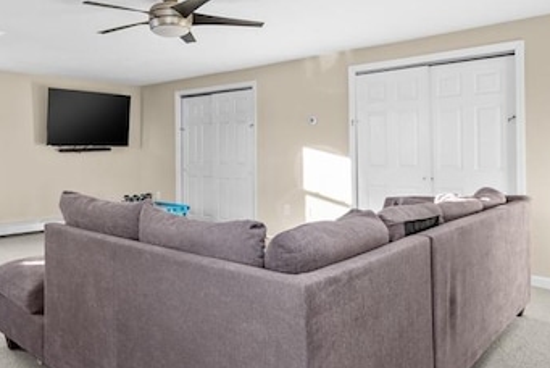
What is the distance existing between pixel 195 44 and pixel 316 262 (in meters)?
3.80

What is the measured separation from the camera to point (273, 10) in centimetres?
379

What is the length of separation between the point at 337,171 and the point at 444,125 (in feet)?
3.98

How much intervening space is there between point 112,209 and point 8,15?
8.21ft

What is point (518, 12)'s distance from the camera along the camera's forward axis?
423 centimetres

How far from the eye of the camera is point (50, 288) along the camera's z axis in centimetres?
228

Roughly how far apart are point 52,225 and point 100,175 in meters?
5.07

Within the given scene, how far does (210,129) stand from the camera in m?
6.92

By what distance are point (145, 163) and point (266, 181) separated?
2.43 metres

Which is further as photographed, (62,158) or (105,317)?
(62,158)

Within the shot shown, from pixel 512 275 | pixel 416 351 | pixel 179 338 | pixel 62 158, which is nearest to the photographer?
pixel 179 338

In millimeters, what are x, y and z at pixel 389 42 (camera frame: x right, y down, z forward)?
(1130, -1458, 5118)

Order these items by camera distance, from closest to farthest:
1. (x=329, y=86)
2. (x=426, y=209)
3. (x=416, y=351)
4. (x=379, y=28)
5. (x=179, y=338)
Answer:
(x=179, y=338)
(x=416, y=351)
(x=426, y=209)
(x=379, y=28)
(x=329, y=86)

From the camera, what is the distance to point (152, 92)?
24.8ft

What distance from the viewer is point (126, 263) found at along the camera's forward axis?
74.3 inches

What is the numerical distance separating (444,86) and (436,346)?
3.31m

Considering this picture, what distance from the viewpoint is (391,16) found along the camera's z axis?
415 centimetres

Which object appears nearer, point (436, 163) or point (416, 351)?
point (416, 351)

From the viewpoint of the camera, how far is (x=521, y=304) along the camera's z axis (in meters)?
3.63

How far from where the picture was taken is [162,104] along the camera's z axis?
745 cm

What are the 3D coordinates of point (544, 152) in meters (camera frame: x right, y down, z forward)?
(2.19, -0.29, 4.49)

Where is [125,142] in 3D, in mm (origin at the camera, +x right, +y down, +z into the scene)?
(-2380, -650, 7293)
